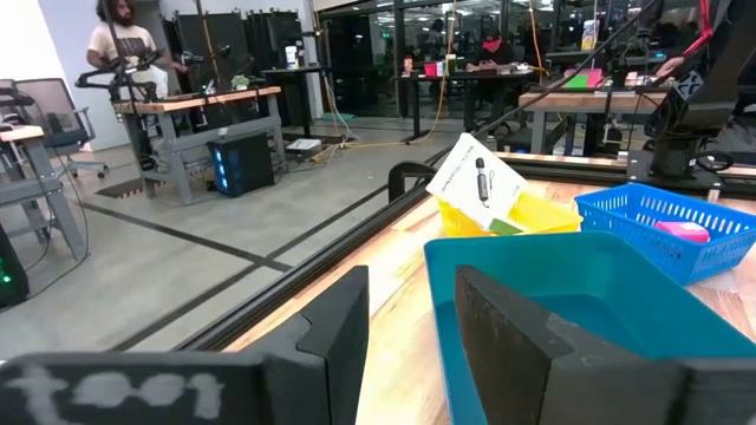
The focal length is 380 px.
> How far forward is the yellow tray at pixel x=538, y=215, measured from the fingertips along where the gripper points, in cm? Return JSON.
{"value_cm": 36.5}
